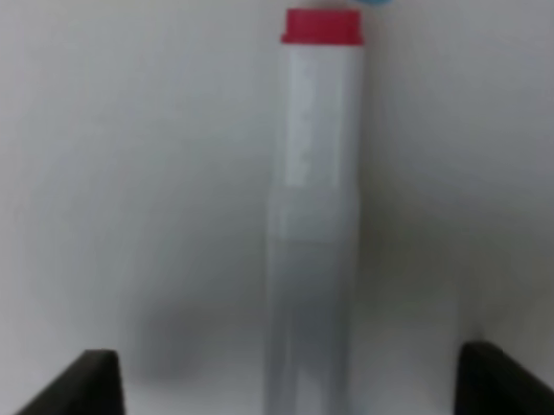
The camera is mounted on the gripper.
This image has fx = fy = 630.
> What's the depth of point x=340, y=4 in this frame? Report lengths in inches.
Looks like 4.6in.
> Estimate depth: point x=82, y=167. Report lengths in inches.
I'd say 5.0in.
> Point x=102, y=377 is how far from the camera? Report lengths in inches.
Somewhere near 4.2in.
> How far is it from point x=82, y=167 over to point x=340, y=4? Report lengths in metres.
Estimated: 0.060m.
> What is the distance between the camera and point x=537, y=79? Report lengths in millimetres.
Roughly 116mm.
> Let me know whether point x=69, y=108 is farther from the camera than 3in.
Yes
